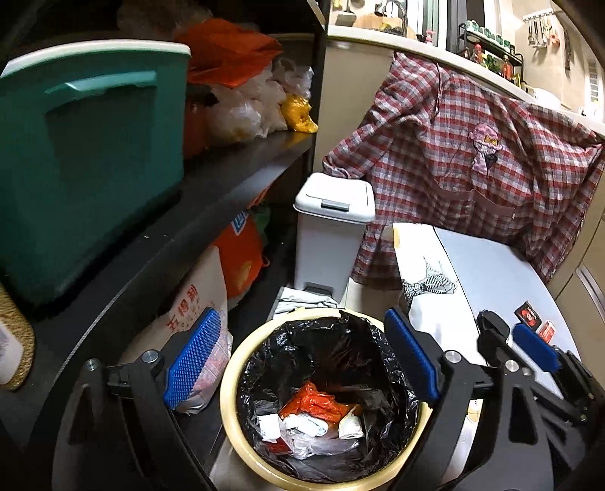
What's the distance between point [314, 53] and point [210, 153]?
(A) 20.8 cm
(B) 45.7 cm
Answer: (B)
What's the distance between point [143, 129] and point [306, 296]?
(A) 133.7 cm
(B) 282.1 cm
(C) 63.4 cm
Answer: (C)
What's the distance between point [222, 163] and point [411, 229]?
(A) 44.5 cm
(B) 27.2 cm
Answer: (A)
How far back from the lens is point [179, 372]?
(A) 4.1 cm
(B) 6.7 cm
(C) 10.9 cm
(D) 2.5 cm
Answer: (B)
How far is point [222, 163] from where the picture was taken?
(A) 33.1 cm
(B) 16.9 cm
Answer: (A)
Taking 20 cm as the threshold, is point [314, 53] beyond it from the camera?
(A) Yes
(B) No
Answer: (A)
Guess how far point [306, 296] is from the lens.
(A) 151.2 cm
(B) 70.4 cm
Answer: (B)
How much distance separates the camera from point [210, 153]?
(A) 37.1 cm
(B) 56.3 cm
Answer: (A)
